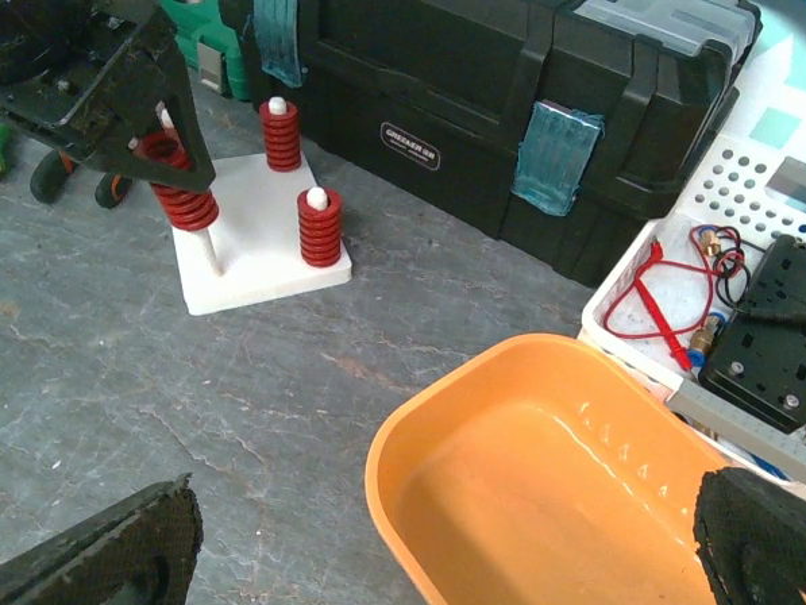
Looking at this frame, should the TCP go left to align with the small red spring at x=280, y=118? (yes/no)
yes

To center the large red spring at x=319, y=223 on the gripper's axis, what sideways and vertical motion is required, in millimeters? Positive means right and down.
-80, 28

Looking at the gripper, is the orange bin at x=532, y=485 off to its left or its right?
right

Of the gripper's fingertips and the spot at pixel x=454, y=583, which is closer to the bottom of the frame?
the spot at pixel x=454, y=583

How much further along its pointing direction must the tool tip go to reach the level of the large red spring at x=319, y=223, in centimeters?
28

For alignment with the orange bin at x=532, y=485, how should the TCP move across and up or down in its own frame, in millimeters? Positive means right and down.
59, 157

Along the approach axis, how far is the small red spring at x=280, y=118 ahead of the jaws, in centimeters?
37

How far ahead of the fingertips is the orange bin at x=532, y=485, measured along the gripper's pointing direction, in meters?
0.17

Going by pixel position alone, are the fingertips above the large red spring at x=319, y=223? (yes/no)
no

